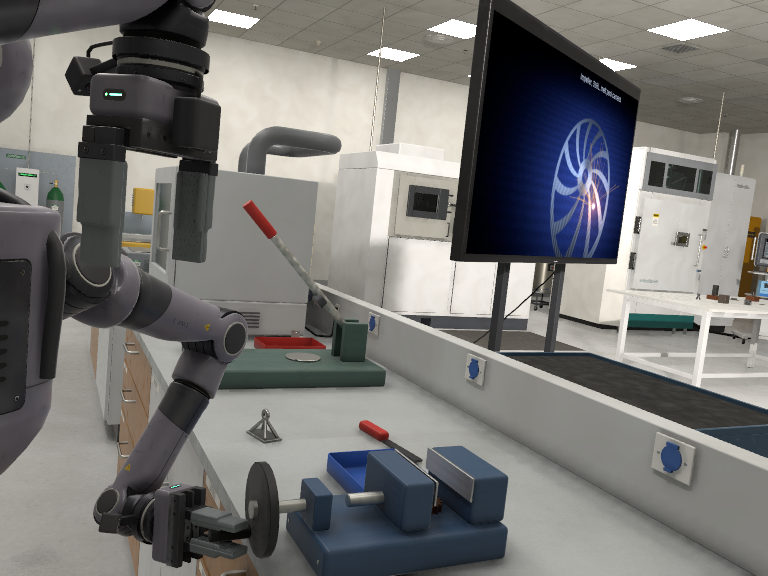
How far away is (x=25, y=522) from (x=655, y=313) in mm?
9028

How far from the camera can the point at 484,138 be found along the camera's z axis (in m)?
2.36

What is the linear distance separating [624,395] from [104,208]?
138.7 centimetres

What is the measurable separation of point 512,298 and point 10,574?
7.22 m

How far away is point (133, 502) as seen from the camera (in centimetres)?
94.1

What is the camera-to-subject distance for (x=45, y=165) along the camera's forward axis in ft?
31.92

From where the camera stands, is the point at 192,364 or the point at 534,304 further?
the point at 534,304

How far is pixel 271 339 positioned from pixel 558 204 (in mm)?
1410

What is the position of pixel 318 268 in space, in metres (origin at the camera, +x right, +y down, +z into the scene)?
(-1.124, -0.335, 11.753)

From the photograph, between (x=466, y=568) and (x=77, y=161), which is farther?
(x=77, y=161)

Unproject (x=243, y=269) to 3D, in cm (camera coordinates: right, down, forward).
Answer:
(-47.3, -6.2, 230.7)

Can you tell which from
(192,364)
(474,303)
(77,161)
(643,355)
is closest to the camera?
(192,364)

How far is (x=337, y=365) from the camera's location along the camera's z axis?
1.86 m

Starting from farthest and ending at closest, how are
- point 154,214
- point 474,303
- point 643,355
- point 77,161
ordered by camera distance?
point 77,161, point 474,303, point 643,355, point 154,214

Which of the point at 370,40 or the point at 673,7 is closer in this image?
the point at 673,7

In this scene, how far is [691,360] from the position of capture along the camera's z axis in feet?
26.34

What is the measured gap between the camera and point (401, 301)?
815.3cm

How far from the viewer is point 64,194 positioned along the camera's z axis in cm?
988.6

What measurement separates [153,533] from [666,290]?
33.009 ft

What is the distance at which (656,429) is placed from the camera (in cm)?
117.6

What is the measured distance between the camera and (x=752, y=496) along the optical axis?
1.01 meters

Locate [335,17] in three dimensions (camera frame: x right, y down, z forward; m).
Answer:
(-0.635, -3.542, 8.966)

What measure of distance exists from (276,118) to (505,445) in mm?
10275
